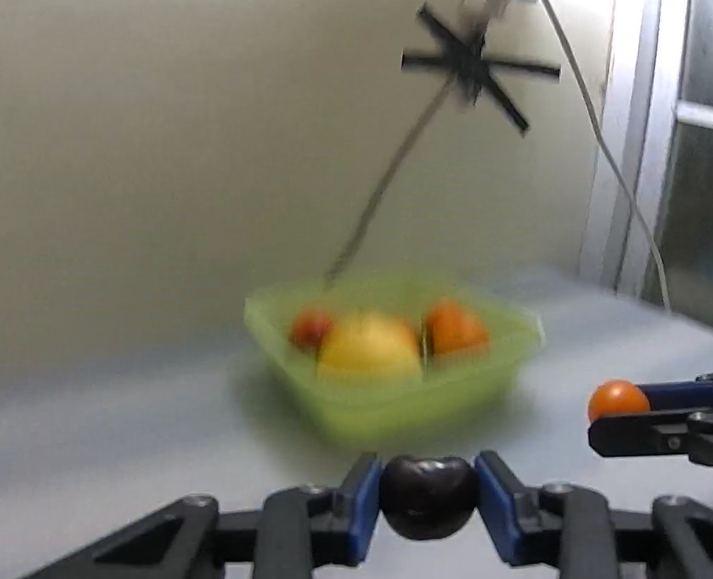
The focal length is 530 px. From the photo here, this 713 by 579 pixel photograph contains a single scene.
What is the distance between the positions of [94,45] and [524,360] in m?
0.42

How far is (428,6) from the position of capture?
49.2 centimetres

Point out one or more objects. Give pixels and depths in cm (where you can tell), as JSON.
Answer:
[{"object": "large yellow round fruit", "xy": [370, 347], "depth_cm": 31.7}, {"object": "cream wall", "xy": [106, 104], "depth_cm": 38.3}, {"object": "pale grey worktop", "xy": [71, 464], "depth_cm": 28.9}, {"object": "orange round fruit", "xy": [458, 329], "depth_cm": 35.0}, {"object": "thin cable", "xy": [388, 176]}, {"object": "small red fruit", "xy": [310, 329], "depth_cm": 39.9}]

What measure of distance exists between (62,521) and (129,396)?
0.14m

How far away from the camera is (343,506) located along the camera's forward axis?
0.11m

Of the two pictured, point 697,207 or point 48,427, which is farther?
point 697,207

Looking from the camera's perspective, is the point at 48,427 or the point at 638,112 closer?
the point at 48,427

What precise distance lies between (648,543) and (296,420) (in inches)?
11.08

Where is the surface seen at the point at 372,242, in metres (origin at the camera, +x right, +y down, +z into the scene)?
(0.016, -0.050, 0.559)

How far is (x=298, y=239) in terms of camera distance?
515mm

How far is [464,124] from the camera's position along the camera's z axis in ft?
1.85

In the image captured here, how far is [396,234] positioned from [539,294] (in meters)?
0.18

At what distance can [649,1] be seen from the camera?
58.4 cm

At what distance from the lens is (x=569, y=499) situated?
9.5 centimetres

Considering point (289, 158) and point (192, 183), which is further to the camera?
point (289, 158)

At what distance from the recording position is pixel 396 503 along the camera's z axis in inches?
5.27

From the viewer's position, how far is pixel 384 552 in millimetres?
232

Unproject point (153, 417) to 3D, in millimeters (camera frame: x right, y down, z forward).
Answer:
(-146, 86, 345)
